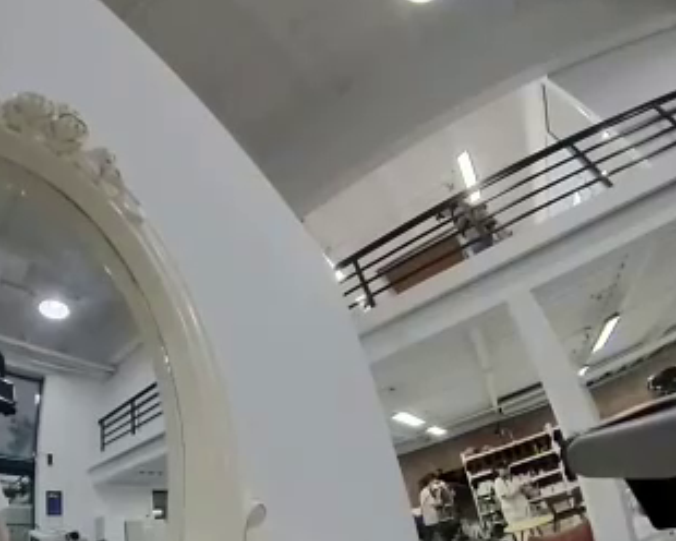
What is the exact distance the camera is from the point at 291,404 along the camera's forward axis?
526mm

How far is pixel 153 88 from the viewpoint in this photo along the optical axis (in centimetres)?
79.8

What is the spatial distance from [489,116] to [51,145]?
5.006 m

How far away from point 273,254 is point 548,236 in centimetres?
295.1

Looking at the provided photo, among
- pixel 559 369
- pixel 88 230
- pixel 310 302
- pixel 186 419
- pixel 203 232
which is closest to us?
pixel 186 419

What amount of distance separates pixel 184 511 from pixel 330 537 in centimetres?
30.6

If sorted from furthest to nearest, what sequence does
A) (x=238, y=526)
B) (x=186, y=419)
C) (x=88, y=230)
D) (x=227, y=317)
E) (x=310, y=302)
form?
(x=310, y=302) → (x=227, y=317) → (x=88, y=230) → (x=186, y=419) → (x=238, y=526)

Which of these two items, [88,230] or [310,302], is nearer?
[88,230]

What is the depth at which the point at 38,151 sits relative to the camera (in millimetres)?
287

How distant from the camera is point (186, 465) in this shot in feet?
0.818

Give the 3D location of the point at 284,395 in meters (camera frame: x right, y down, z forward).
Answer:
(-0.087, 0.210, 0.523)

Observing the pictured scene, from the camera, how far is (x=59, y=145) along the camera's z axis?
0.304 m

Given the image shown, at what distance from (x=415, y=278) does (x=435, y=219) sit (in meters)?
0.874

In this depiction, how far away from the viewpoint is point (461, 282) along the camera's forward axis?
10.222 feet

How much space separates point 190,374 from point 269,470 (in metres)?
0.188

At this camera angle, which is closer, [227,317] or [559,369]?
[227,317]

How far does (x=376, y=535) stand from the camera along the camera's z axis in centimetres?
54.0

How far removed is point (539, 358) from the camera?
107.01 inches

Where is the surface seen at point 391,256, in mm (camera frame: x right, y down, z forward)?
(606, -168, 3904)

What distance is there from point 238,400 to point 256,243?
1.529ft

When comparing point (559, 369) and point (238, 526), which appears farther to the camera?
point (559, 369)

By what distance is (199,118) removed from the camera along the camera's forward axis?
0.979 metres

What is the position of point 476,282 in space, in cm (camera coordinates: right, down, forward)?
(129.0, 7.0, 311.3)
